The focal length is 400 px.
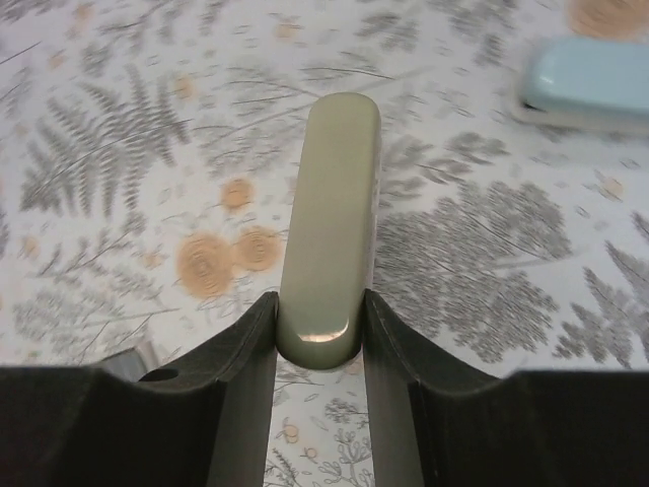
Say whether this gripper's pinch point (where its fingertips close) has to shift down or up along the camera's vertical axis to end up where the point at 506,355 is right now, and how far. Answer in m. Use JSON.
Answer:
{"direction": "down", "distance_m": 0.045}

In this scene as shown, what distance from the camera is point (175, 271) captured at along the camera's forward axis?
0.28 meters

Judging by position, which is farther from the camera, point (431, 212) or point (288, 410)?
point (288, 410)

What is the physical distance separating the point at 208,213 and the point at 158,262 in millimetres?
54

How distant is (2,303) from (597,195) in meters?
0.43

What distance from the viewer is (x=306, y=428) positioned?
0.887 feet

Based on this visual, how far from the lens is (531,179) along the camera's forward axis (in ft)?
0.73

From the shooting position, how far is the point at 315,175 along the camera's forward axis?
144mm

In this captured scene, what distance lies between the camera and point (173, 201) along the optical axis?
27.6cm

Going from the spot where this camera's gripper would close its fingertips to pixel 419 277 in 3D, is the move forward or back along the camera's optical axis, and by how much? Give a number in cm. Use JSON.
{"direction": "forward", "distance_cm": 9.3}

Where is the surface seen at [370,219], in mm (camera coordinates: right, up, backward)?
(16, 10, -139)

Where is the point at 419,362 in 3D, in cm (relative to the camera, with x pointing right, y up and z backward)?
(1.9, -2.3, -8.0)

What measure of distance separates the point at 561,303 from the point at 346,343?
0.16 m

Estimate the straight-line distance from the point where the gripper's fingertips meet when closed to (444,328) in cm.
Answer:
12.2

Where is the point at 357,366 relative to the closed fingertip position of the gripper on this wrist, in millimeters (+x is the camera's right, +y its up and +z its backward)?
(22, -58, -108)

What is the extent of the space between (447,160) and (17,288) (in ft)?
1.12

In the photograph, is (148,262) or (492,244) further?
(148,262)

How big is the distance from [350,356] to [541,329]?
15.3cm

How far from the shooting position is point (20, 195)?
307mm

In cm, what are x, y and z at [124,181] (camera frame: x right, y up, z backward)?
(-14.4, 4.8, -28.4)

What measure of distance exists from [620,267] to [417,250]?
0.11m

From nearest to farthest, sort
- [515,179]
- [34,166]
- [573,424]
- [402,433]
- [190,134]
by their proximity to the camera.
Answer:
[573,424] → [402,433] → [515,179] → [190,134] → [34,166]

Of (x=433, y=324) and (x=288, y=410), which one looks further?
(x=288, y=410)

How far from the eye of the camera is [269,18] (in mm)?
247

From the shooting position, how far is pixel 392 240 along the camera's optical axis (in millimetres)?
243

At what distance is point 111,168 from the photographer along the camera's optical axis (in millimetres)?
285

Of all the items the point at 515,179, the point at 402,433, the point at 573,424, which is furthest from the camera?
the point at 515,179
